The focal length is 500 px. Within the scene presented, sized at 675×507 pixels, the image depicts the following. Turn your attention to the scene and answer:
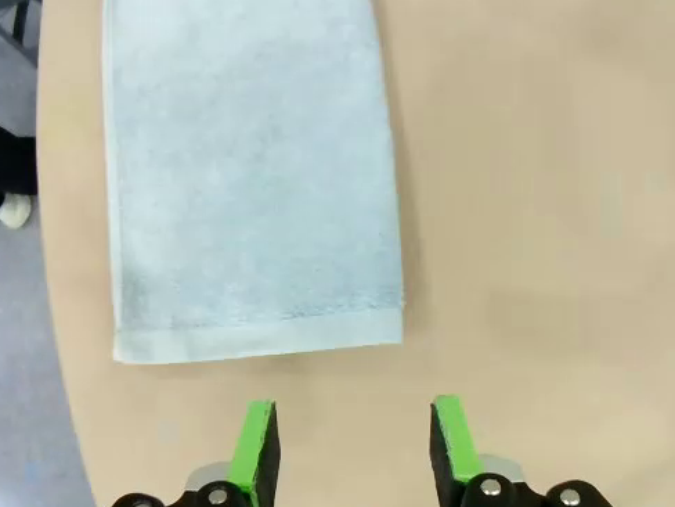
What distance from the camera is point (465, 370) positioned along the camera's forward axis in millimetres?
282

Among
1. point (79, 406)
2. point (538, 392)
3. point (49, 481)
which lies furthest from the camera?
point (49, 481)

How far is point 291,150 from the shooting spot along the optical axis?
297 mm

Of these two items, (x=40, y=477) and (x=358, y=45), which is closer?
(x=358, y=45)

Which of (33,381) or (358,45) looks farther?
(33,381)

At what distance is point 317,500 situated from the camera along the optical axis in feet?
0.94

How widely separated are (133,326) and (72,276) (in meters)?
0.06

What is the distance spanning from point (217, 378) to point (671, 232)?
30.4 cm

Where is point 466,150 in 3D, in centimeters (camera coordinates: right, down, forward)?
(7.6, -6.2, 28.8)

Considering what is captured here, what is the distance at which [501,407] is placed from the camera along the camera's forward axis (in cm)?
27.9

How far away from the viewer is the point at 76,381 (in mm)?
305

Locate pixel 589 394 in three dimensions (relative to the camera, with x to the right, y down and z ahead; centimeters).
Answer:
(15.6, 8.5, 27.4)

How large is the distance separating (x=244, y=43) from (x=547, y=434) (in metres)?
0.31

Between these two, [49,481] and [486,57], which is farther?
[49,481]

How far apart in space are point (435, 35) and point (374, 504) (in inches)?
11.62

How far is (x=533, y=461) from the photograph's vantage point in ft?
0.90

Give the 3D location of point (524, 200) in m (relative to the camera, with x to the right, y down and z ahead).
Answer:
(0.111, -0.033, 0.284)

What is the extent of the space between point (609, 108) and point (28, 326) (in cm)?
149.5

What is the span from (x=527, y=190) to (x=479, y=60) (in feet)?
0.28

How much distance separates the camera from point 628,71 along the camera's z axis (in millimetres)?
280

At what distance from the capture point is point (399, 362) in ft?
0.94

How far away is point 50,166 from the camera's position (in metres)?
0.31

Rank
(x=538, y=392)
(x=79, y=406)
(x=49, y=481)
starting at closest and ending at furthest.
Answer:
(x=538, y=392) < (x=79, y=406) < (x=49, y=481)
